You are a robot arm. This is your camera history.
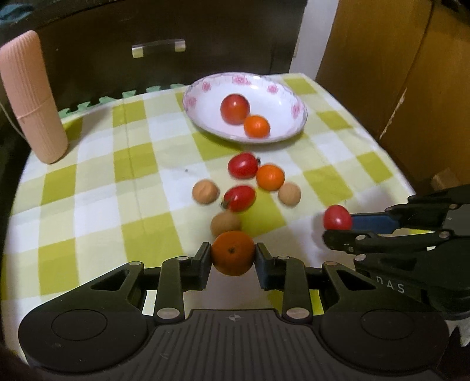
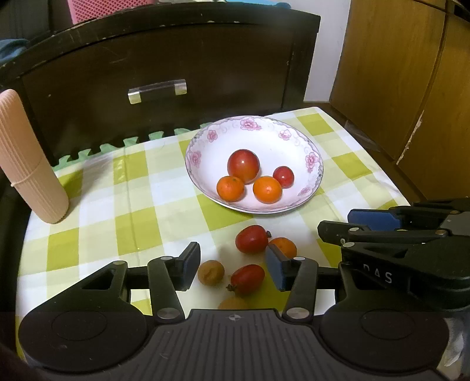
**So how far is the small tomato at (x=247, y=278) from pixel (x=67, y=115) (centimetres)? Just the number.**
36.5

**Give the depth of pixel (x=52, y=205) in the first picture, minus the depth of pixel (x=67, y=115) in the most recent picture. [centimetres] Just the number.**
-6.6

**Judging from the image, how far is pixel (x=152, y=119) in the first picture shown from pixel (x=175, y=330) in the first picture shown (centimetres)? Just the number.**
31.5

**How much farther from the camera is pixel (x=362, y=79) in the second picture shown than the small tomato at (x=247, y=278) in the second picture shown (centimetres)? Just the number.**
46.5

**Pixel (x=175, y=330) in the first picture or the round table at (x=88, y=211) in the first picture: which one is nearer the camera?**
pixel (x=175, y=330) in the first picture

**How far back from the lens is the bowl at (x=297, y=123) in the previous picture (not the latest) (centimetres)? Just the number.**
29.5

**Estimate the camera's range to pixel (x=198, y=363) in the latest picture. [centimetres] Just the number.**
4.1

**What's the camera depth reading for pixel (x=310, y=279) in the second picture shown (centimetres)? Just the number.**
8.3

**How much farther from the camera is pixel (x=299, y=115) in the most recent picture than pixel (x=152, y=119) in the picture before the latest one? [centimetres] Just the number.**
9.5

